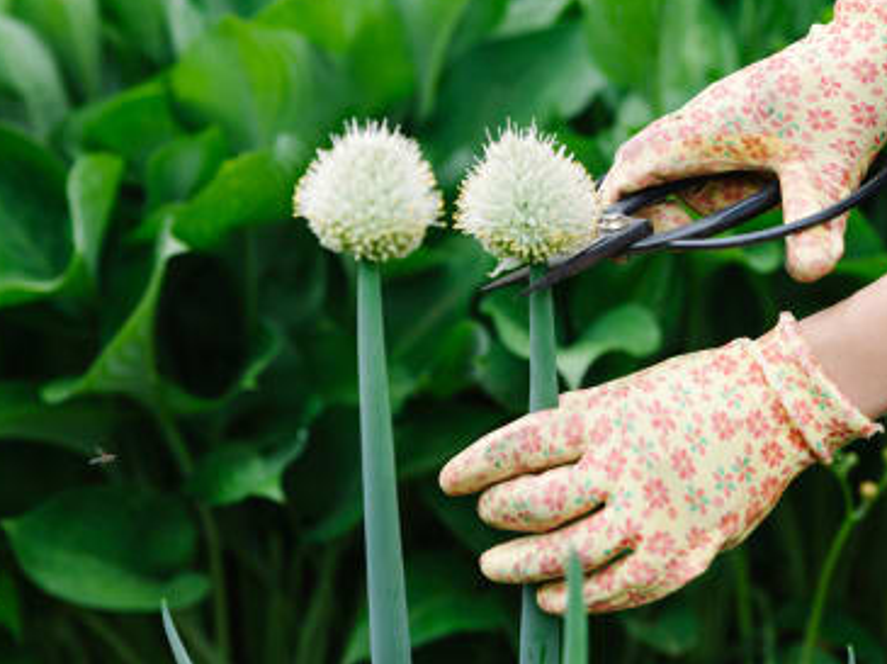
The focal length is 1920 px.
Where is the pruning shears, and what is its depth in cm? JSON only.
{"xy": [688, 234], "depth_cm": 92.0}
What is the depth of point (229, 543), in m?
1.450
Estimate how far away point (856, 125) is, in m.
0.995
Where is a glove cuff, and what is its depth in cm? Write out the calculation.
Pixel: (808, 392)
Opposite edges: (769, 334), (844, 443)
Size in the image = √((844 - 769)² + (443 - 334)²) = 132 px
Real size ≈ 6.1 cm
Distance = focal length × real size / size in the image = 1920 × 6.1 / 132 = 88.7 cm
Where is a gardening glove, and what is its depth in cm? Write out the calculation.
Pixel: (654, 470)
Opposite edges: (484, 553), (839, 392)
Size in the image = √((839 - 484)² + (553 - 392)²) = 390 px
Real size ≈ 17.9 cm
Distance = focal length × real size / size in the image = 1920 × 17.9 / 390 = 88.1 cm
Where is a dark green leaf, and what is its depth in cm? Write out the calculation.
Pixel: (110, 548)
Opposite edges: (8, 533), (202, 575)
Size in the image = √((202 - 8)² + (575 - 533)²) = 198 px
Real size ≈ 14.0 cm
Distance = focal length × real size / size in the image = 1920 × 14.0 / 198 = 135.8 cm
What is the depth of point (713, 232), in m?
0.935
